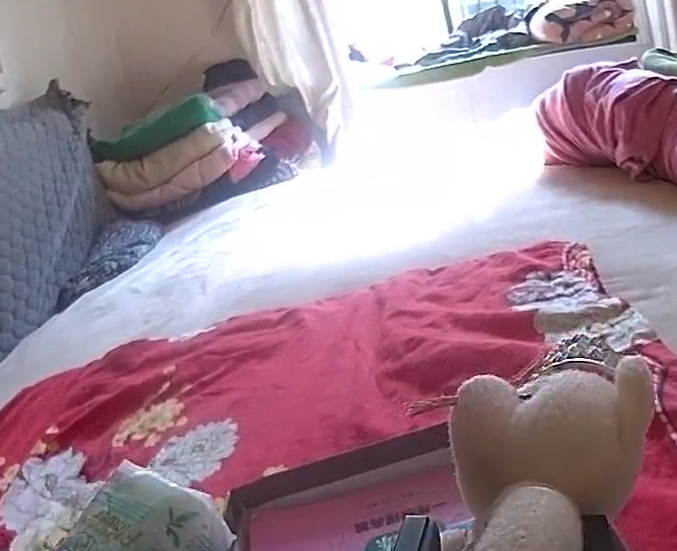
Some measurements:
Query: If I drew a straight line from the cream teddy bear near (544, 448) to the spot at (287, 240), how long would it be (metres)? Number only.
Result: 1.15
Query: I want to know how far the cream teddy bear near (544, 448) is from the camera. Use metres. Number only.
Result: 0.11
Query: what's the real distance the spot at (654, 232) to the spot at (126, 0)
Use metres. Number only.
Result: 2.94
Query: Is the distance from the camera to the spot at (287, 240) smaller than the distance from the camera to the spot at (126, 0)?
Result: Yes.
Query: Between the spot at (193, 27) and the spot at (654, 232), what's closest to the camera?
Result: spot at (654, 232)
